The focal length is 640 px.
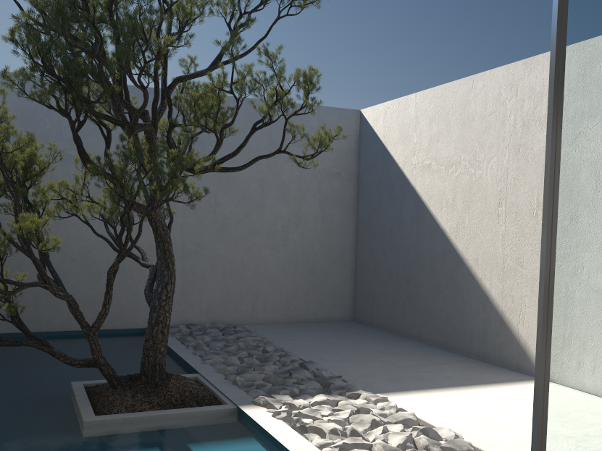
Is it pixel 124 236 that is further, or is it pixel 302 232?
pixel 302 232

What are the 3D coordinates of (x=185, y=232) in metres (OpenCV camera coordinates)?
(-1.36, 0.08, 7.50)

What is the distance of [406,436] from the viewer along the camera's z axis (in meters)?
3.62

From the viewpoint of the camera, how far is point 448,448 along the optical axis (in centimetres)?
356

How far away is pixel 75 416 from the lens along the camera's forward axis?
410 cm

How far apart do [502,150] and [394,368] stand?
7.33 ft

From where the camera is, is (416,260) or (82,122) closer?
(82,122)

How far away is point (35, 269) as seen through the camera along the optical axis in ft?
22.4

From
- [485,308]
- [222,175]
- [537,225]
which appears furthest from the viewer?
[222,175]

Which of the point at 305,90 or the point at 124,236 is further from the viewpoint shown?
the point at 124,236

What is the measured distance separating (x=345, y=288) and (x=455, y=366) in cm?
276

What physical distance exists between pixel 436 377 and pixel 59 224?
14.1 feet

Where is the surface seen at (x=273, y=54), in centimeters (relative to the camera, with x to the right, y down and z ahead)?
(-16, -100, 381)

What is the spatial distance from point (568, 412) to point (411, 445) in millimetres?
1634

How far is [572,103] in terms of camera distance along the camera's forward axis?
206cm

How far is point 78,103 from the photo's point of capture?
3.55m

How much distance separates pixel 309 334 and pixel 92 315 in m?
2.45

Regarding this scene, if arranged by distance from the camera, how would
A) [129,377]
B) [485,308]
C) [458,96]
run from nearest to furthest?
1. [129,377]
2. [485,308]
3. [458,96]

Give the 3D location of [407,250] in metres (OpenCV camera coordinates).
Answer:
(1.21, 0.29, 7.32)

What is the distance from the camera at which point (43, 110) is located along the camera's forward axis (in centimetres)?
686

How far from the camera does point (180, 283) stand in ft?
24.5

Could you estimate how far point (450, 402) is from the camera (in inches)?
179

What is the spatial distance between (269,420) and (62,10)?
261cm
